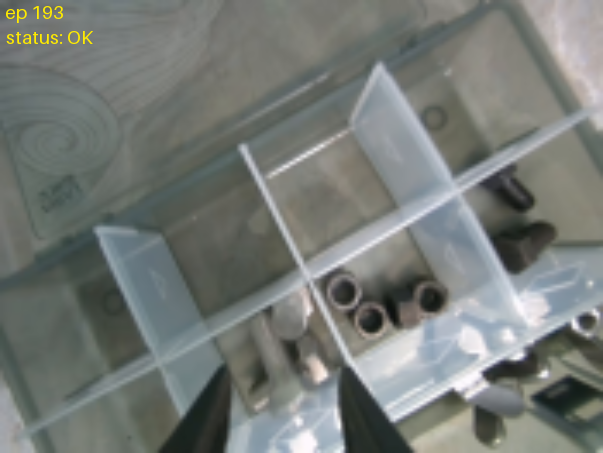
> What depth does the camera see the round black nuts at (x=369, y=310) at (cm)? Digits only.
16
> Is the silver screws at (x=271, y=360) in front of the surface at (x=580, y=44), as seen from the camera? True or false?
true
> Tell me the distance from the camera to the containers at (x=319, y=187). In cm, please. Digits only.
17
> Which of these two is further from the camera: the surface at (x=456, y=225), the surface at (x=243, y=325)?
surface at (x=243, y=325)
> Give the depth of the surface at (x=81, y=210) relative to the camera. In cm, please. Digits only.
16
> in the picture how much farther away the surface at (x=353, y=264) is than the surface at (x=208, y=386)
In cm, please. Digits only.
9
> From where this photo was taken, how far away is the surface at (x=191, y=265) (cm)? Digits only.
16
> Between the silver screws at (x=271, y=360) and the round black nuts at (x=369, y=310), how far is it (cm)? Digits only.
7
